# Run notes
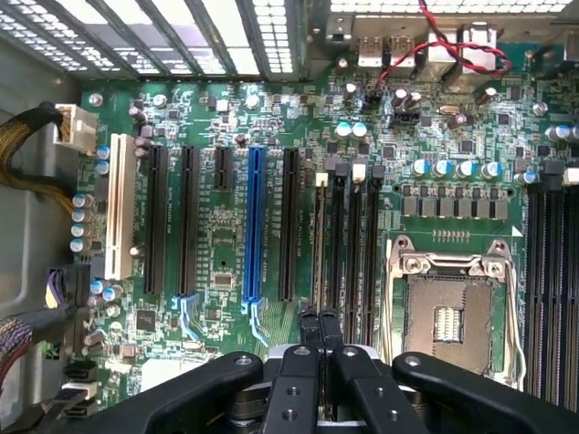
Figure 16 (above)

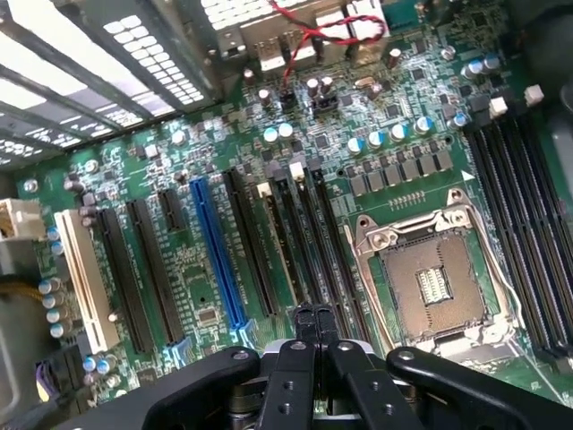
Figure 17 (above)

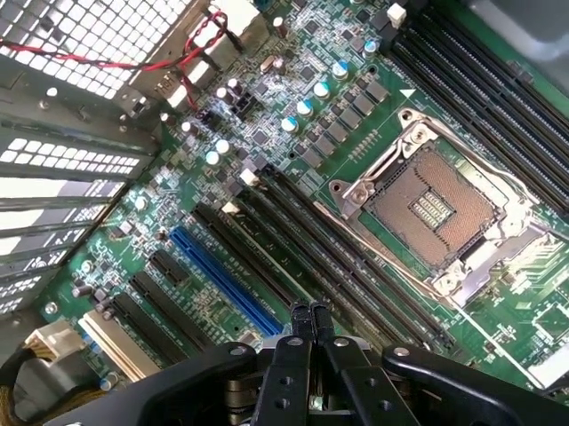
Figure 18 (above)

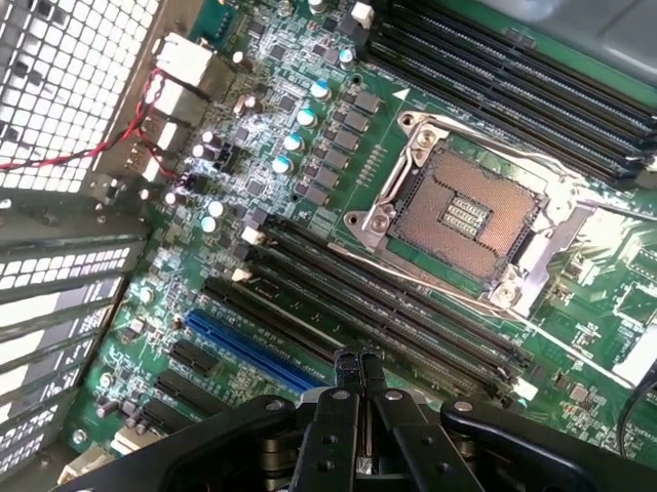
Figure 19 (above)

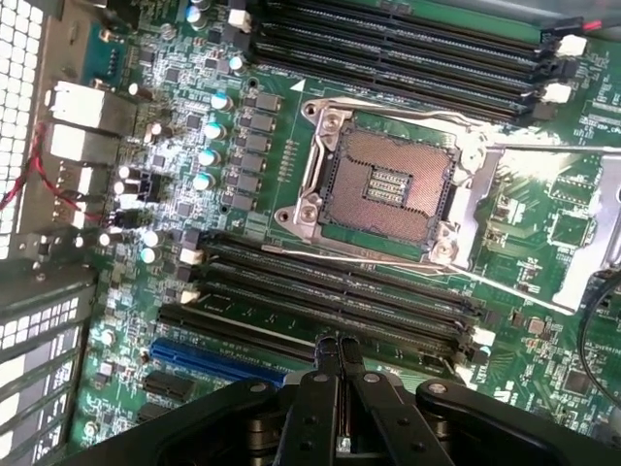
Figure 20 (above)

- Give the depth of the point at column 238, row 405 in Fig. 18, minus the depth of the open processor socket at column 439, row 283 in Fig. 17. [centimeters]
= -10.7
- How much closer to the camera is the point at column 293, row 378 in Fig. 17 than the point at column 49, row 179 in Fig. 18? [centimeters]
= 7.3
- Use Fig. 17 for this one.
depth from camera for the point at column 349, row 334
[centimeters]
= 20.4
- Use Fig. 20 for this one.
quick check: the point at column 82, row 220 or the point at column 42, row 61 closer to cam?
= point at column 42, row 61
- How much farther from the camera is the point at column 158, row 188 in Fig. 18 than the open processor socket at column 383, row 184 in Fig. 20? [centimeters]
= 3.1
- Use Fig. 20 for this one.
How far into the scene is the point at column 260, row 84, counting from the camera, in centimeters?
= 19.4
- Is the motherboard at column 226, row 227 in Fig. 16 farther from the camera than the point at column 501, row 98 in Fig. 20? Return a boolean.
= true
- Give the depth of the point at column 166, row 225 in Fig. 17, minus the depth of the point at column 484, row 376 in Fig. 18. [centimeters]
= 11.9
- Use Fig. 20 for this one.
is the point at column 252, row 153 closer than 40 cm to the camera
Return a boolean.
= true
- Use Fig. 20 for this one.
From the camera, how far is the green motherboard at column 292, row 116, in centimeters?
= 19.4
